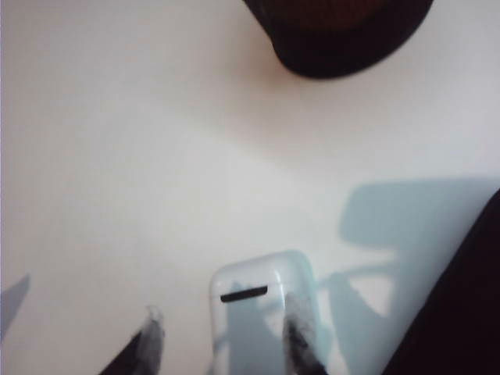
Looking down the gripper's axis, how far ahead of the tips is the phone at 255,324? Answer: I'd say 24 millimetres.
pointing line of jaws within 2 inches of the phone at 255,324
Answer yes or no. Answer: Yes.
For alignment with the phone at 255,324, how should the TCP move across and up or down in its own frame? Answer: You'd move 9 millimetres right and 32 millimetres down.
